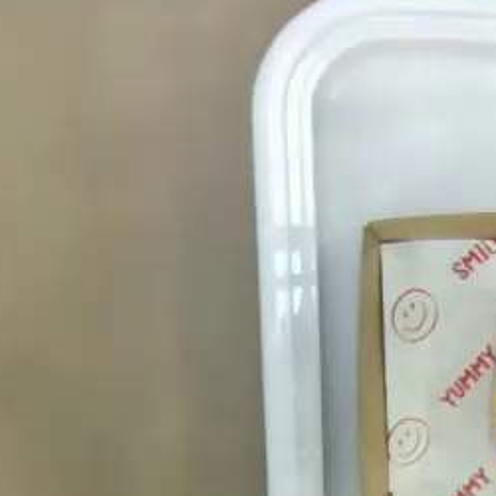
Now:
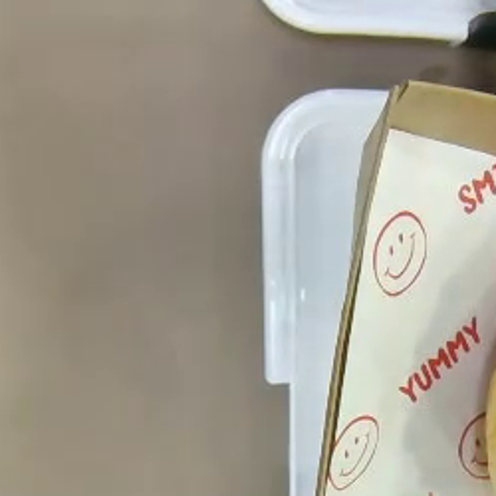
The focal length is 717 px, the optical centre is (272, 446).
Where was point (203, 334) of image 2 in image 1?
[168, 433]
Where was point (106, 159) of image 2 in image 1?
[2, 140]
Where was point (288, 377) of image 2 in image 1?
out of view
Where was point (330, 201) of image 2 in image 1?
[384, 190]
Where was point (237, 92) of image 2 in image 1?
[214, 13]
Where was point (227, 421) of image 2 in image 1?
out of view
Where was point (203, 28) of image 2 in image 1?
out of view
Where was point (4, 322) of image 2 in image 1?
out of view
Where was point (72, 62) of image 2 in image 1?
out of view
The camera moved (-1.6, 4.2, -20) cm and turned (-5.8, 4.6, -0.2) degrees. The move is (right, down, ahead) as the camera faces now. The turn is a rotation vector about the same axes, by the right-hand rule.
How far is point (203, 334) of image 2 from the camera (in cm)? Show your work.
Match in image 1: (168, 433)
Lens distortion: small
Without the rotation = (168, 433) rotated by (5.8, -4.6, 0.2) degrees = (108, 359)
Parallax in x = 108 − 203 = -95 px
Pixels from centre = 108 − 272 = -164 px
Depth = (focal length × move right − pixels from centre × move ahead) ÷ parallax = (717 × (-1.6) − (-164) × (-20)) ÷ (-95) = (-1147.2 − 3280) ÷ (-95) = -4427.2 ÷ (-95) = 46.6 cm
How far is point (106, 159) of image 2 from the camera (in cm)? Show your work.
Match in image 1: (2, 140)
Lens distortion: too large to triangulate
Estimated depth ≈ 42.1 cm
